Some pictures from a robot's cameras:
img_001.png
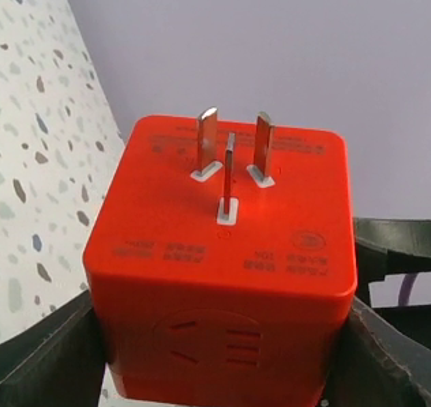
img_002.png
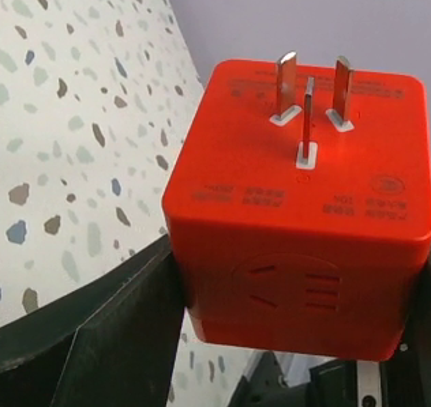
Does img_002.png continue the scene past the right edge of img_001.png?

no

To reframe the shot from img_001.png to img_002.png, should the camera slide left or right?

left

